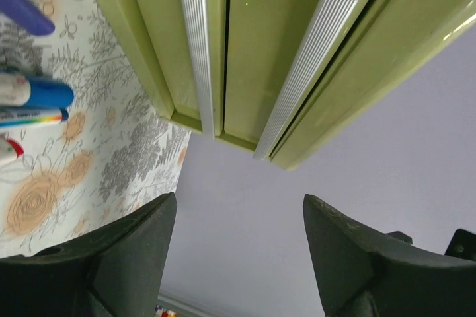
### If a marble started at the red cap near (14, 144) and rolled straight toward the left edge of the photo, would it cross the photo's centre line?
no

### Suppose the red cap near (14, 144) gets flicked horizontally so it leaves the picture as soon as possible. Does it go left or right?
left

